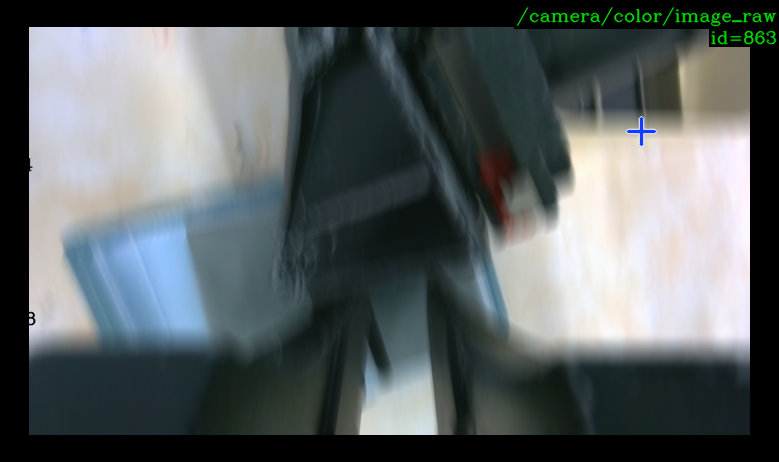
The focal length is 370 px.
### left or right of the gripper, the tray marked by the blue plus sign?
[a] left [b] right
b

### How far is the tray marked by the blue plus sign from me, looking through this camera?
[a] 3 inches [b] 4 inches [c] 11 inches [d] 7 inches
d

